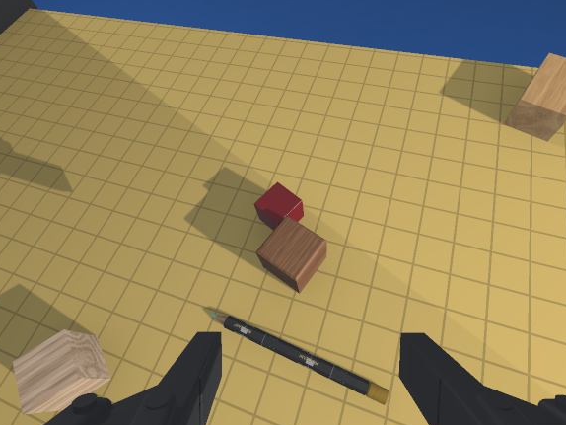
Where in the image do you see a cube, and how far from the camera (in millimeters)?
[293,253], 217 millimeters

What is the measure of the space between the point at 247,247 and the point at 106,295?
0.119 meters

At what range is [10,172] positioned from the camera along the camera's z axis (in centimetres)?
33.3

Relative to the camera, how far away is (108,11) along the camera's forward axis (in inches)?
66.59

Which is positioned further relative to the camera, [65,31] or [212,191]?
[65,31]

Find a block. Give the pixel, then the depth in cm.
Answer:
[278,206], 24.6 cm

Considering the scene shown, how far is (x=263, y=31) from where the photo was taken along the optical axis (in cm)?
146.3

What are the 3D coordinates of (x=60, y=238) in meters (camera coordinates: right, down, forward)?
(-0.200, 0.023, 0.287)

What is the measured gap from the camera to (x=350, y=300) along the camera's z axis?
232mm

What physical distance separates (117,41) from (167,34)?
0.219 ft

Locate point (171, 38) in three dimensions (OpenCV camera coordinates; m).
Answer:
(-0.144, -0.223, 0.414)

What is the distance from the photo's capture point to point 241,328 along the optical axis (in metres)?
0.223

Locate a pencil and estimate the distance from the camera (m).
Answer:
(306, 359), 0.209 m

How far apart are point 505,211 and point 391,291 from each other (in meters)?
0.116

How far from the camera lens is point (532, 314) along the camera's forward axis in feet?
0.703

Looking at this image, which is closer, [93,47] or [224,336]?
[224,336]

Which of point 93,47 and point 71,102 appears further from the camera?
point 93,47

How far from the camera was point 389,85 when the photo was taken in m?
0.332

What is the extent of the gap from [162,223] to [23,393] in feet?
0.474

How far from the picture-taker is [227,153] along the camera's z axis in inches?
12.30
